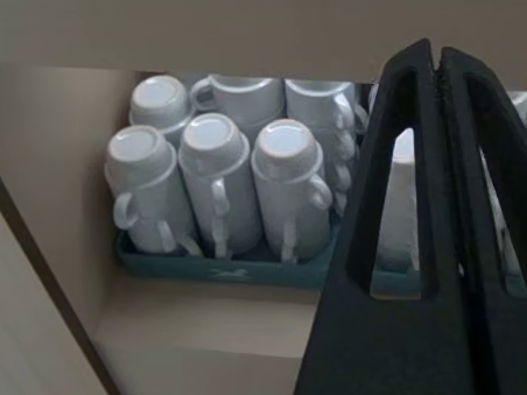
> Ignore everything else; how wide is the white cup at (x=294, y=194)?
2.9 in
